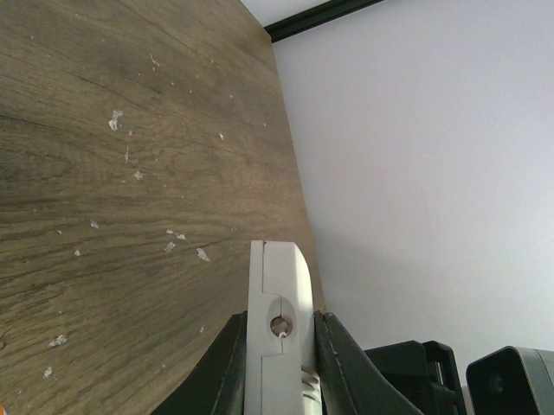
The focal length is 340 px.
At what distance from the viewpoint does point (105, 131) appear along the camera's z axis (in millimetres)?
255

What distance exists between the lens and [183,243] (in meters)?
0.316

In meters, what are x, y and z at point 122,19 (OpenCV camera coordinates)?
(-0.141, -0.171, 0.299)

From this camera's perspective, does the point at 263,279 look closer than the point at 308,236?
Yes

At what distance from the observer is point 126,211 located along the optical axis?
0.853ft

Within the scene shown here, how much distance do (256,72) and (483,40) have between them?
44.5cm

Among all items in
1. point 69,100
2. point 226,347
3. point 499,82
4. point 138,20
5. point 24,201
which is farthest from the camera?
point 499,82

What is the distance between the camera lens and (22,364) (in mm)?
173

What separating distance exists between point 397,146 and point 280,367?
69.6 centimetres

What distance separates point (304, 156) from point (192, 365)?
1.806 feet

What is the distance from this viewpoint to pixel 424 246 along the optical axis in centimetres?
69.7

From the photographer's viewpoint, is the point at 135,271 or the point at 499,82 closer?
the point at 135,271

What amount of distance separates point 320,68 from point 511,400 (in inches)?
28.66

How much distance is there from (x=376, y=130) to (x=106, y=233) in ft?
1.997

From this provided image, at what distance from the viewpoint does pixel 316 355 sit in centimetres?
8.3

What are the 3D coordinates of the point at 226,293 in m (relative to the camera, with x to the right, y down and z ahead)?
(-0.059, 0.090, 0.369)

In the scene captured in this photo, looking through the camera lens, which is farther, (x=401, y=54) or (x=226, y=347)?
(x=401, y=54)

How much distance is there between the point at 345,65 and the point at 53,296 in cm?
70.9

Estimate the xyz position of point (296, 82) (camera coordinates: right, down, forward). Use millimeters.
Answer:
(36, -291, 770)

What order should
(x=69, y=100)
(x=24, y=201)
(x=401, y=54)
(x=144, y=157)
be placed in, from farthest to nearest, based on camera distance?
(x=401, y=54) → (x=144, y=157) → (x=69, y=100) → (x=24, y=201)

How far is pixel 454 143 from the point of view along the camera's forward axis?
0.671 metres

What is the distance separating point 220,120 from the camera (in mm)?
437

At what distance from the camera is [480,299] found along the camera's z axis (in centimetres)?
66.5
